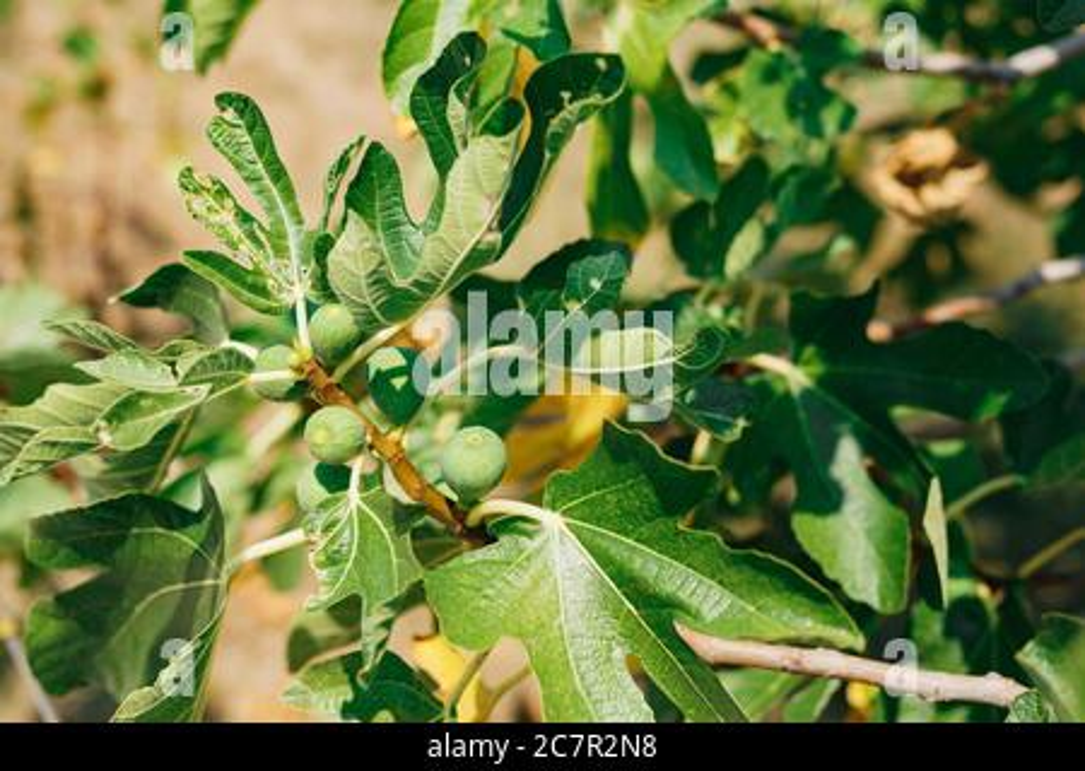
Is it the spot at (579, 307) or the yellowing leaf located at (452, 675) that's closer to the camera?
The spot at (579, 307).
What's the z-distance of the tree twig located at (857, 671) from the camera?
About 29.4 in.
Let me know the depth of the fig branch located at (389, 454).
About 28.4 in.
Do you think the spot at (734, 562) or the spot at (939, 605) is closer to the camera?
The spot at (734, 562).
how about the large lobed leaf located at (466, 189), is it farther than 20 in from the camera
Yes.
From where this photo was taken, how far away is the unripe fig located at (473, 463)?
About 27.8 in.
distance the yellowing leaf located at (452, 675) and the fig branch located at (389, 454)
About 7.0 in.
